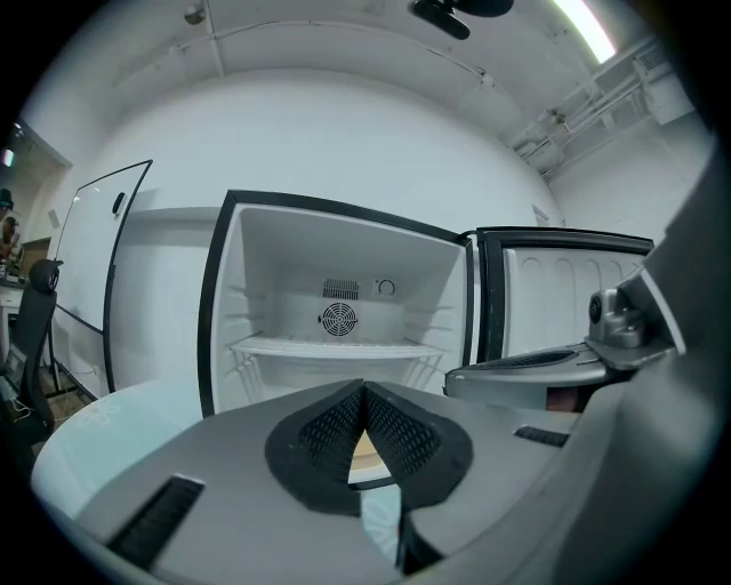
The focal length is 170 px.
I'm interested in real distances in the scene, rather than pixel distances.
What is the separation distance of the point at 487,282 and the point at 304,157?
710mm

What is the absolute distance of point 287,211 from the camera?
217mm

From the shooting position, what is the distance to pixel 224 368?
188 mm

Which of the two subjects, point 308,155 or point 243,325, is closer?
point 243,325

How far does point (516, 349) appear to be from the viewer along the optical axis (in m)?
0.206

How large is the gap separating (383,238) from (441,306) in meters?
0.178

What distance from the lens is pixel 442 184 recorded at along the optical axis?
26.00 inches

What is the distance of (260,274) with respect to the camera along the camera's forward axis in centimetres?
31.5

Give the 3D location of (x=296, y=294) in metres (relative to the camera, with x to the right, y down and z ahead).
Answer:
(-0.168, 0.004, 0.398)

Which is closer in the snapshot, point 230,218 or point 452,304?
point 230,218

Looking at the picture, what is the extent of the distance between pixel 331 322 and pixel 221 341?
0.827ft

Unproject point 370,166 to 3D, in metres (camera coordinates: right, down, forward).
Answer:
(0.018, -0.493, 0.584)

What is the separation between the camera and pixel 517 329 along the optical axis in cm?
20.9

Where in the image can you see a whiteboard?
[102, 286]

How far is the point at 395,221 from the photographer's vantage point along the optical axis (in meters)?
0.264

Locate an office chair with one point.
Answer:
[31,331]

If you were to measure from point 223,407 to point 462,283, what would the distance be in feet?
1.404

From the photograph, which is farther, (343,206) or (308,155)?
(308,155)

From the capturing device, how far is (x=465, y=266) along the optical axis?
0.287 metres
